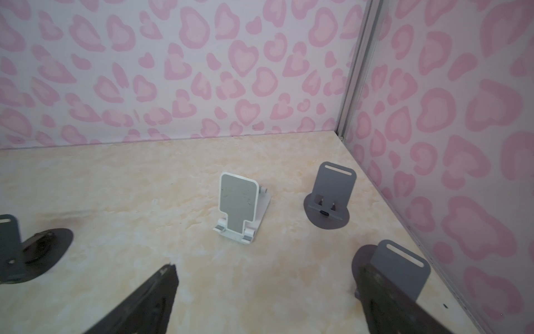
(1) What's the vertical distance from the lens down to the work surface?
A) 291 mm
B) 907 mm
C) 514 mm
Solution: A
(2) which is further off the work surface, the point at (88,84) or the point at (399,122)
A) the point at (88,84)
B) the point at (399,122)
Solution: A
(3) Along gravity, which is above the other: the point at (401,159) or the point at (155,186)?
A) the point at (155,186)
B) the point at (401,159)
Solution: B
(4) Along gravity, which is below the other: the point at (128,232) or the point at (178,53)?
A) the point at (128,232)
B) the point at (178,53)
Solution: A
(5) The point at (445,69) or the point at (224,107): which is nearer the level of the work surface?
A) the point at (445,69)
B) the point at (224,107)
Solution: B
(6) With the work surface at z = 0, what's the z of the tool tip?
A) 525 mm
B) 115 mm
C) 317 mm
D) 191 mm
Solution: D
